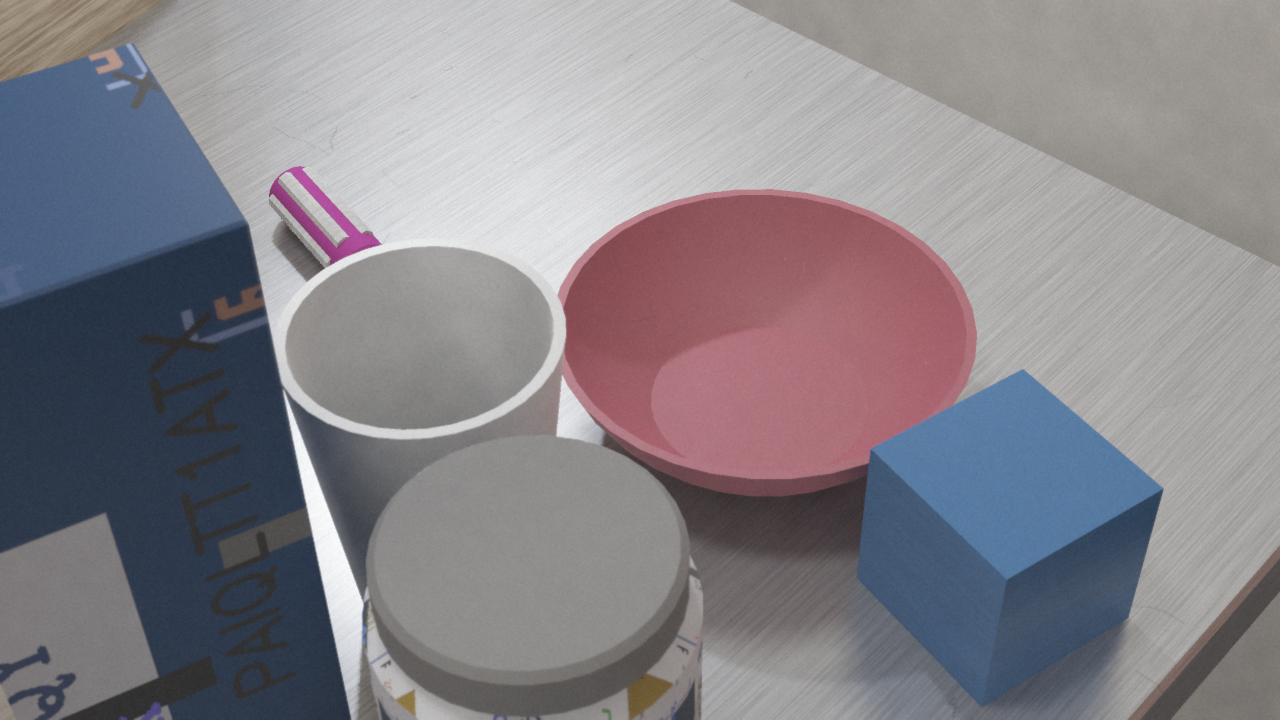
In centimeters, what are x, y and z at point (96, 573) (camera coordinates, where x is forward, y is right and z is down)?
(38.5, -11.3, 4.4)

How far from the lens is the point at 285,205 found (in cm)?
62.7

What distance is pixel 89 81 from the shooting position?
0.38m

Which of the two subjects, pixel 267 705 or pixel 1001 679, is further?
pixel 1001 679

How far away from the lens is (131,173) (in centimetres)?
35.9

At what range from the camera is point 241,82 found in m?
0.70

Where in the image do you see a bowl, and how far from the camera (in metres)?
[763,338], 0.592 metres

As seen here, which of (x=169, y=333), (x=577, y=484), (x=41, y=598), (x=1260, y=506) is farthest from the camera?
(x=1260, y=506)

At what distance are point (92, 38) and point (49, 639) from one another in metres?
0.39

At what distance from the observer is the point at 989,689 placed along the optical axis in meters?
0.49

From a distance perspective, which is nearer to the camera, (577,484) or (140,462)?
(140,462)

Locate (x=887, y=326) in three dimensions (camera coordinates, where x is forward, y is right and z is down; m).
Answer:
(0.580, 0.078, -0.011)

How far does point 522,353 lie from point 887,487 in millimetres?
103

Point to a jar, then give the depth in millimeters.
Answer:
(533, 590), 388 millimeters

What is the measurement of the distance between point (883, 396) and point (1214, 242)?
145 millimetres

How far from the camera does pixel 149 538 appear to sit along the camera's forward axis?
386 millimetres

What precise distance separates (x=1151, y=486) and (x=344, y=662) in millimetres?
221

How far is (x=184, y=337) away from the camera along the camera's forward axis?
0.36 meters

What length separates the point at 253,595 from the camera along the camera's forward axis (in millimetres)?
413
